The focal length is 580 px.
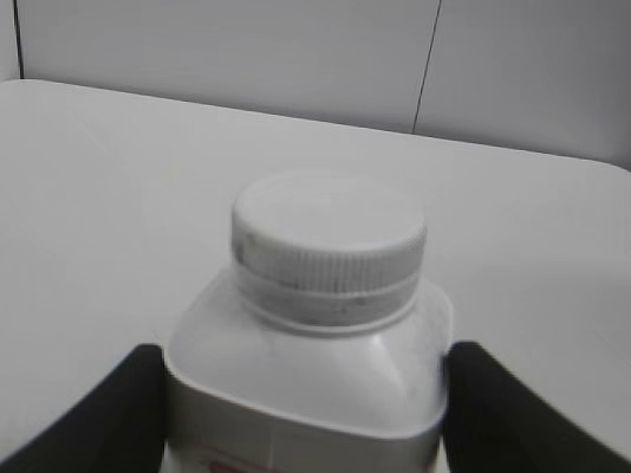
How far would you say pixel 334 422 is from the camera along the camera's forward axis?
0.306 feet

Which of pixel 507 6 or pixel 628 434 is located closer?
pixel 628 434

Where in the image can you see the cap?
[330,240]

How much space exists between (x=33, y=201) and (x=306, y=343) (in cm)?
34.6

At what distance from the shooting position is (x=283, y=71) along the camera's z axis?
551 millimetres

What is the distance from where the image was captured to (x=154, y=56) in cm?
55.6

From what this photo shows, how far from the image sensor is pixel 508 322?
0.336 meters

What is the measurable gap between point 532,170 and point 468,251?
173 mm

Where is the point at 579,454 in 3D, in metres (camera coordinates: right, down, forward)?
(0.035, 0.029, 0.082)

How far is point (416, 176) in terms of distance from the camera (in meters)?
0.487

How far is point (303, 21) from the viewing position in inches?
20.72

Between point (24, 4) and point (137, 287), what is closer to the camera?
point (137, 287)

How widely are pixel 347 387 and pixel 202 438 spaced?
0.029 metres

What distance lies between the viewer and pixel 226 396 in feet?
0.316

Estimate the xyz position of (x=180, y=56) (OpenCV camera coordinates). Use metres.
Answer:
(-0.131, -0.174, 0.553)

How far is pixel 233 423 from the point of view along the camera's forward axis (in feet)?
0.319

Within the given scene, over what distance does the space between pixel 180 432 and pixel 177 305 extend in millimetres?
208

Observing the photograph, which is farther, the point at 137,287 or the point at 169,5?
the point at 169,5
